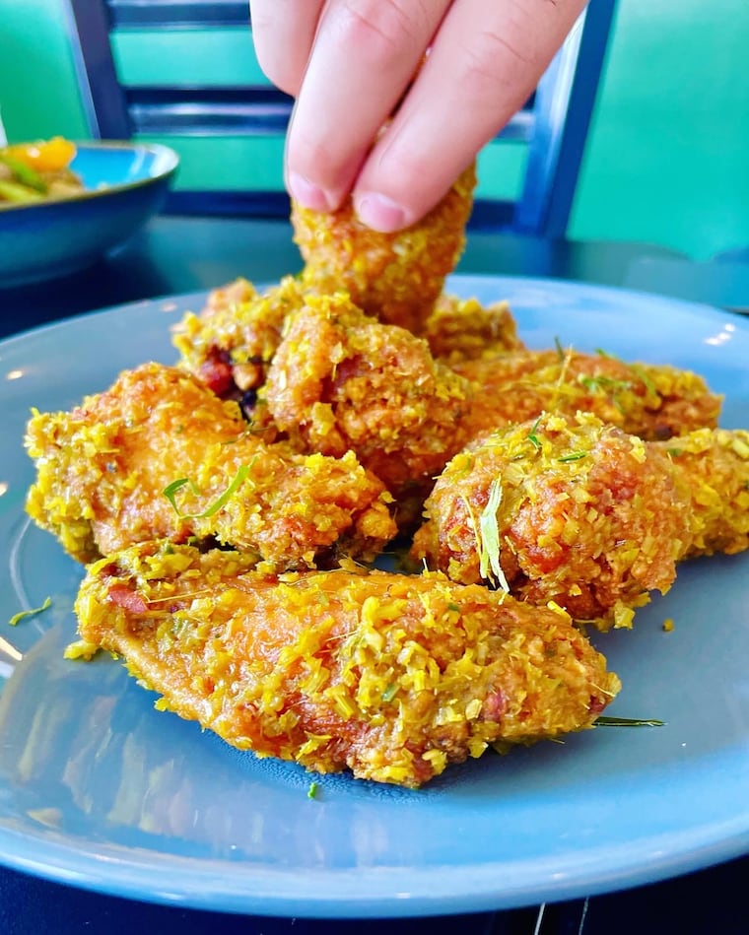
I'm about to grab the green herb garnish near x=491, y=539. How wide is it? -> roughly 0.4 cm
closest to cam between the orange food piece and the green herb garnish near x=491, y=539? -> the green herb garnish
